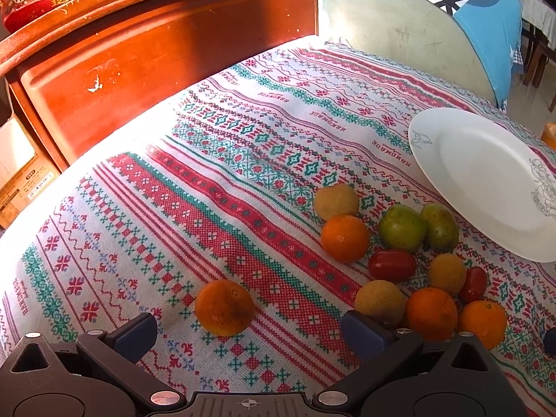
Given the white plate at <479, 181>, is the brown kiwi-like fruit at <380, 301> down or up from it in the picture? Down.
How far should the white plate at <479, 181> move left/right, up/down and forward/back, in the camera's frame, to reach where the lone orange at <224, 307> is? 217 millimetres left, then 88 millimetres down, then 53 millimetres back.
Given the red tomato at <391, 265>, is the white plate at <479, 181> left or right of it in the image? Right.
Answer right or left: where is the brown kiwi-like fruit at <380, 301> relative to the white plate at <479, 181> in the photo? Left.
In terms of width, is the lone orange at <224, 307> smaller than 60 millimetres? Reply YES or NO. YES.
To reach the white plate at <479, 181>, which vertical direction in the picture must the red tomato at <391, 265> travel? Up.
